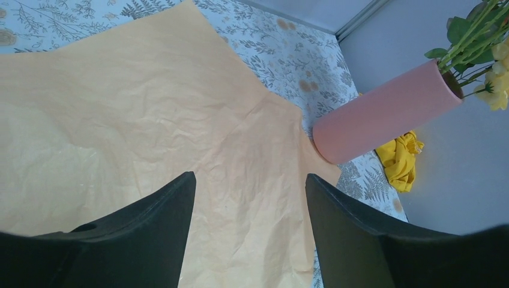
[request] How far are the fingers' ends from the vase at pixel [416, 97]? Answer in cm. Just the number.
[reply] 40.8
